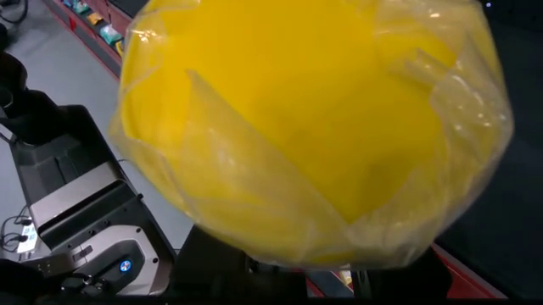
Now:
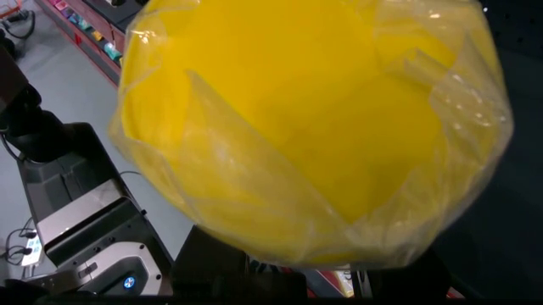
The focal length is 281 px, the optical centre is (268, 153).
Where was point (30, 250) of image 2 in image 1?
[25, 237]
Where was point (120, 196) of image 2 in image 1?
[116, 179]
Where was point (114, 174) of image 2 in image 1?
[109, 157]
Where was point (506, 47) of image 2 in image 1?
[518, 25]
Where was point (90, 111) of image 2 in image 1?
[86, 96]
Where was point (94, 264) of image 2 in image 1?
[89, 247]
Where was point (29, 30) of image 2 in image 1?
[22, 14]
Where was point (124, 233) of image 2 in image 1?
[120, 216]
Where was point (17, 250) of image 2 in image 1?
[12, 237]
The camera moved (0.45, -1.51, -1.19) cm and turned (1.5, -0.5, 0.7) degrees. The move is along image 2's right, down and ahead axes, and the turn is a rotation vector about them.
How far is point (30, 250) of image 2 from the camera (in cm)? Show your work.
Match in image 1: (25, 237)
Lens distortion: small
With the camera's turn undone = (25, 237) rotated by (-1.5, 0.5, -0.7) degrees = (28, 247)
Shift in y = 247 − 250 = -3 px, too small to triangulate
Depth by eye ≈ 136.5 cm
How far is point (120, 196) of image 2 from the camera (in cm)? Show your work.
Match in image 1: (116, 179)
Lens distortion: small
With the camera's turn undone = (116, 179) rotated by (-1.5, 0.5, -0.7) degrees = (119, 188)
Shift in y = 188 − 196 = -8 px, too small to triangulate
Depth by eye ≈ 49.4 cm
